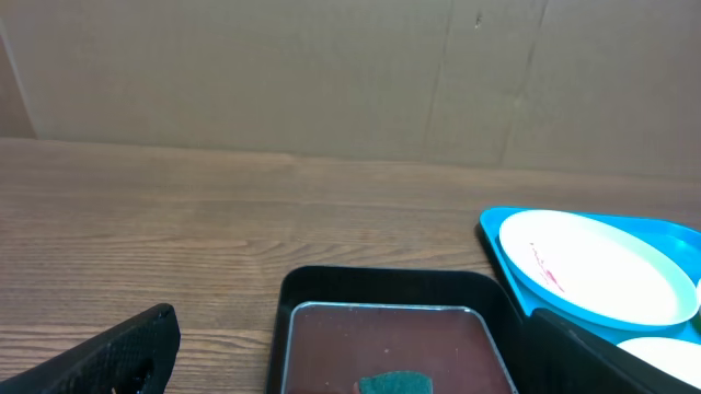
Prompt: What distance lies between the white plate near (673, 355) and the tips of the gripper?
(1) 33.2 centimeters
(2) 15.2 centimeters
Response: 1

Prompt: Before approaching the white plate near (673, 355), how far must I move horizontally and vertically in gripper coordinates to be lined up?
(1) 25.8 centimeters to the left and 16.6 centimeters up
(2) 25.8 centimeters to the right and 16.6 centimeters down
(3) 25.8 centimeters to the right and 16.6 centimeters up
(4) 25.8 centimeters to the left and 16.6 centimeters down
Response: 2

